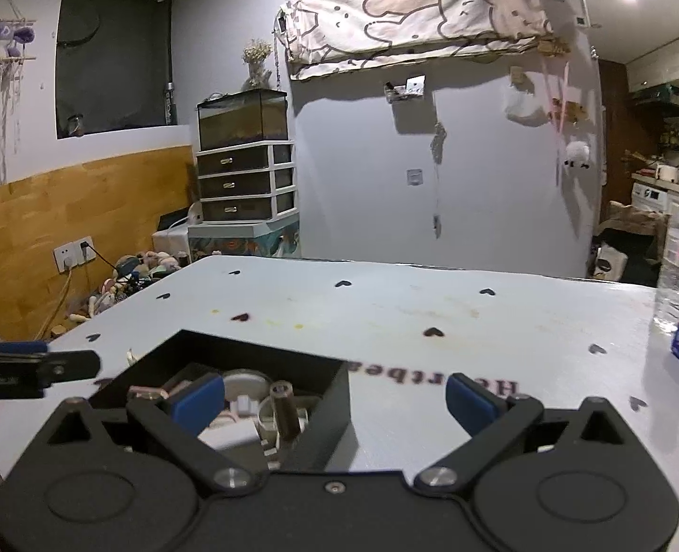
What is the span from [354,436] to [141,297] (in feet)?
1.832

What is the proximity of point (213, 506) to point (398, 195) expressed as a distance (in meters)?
1.271

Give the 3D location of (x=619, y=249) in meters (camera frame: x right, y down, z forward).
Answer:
(0.939, -0.098, 0.903)

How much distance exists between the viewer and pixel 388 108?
44.97 inches

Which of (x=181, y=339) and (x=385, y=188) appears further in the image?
(x=385, y=188)

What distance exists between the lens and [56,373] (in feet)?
0.542

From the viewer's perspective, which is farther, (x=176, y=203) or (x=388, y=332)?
(x=176, y=203)

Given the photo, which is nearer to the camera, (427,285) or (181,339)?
(181,339)

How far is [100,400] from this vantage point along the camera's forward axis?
0.251 metres

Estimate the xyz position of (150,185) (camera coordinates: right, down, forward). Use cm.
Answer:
(-79.8, -38.8, 130.2)

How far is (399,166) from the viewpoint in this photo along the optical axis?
1.212 m

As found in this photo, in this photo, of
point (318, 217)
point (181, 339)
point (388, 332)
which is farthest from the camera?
point (318, 217)

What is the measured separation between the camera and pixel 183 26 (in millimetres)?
1286

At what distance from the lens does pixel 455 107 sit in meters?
1.055

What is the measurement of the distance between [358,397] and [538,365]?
220mm

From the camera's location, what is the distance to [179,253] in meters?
1.228

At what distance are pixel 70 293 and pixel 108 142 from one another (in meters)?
0.594

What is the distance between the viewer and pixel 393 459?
0.265 metres

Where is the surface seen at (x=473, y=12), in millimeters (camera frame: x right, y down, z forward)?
(444, -887, 870)

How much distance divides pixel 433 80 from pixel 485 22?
29.5 cm

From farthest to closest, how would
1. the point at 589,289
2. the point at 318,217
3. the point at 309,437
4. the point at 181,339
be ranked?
the point at 318,217, the point at 589,289, the point at 181,339, the point at 309,437

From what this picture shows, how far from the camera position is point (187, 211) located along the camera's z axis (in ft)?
4.829

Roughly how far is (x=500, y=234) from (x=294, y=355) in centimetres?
105.1
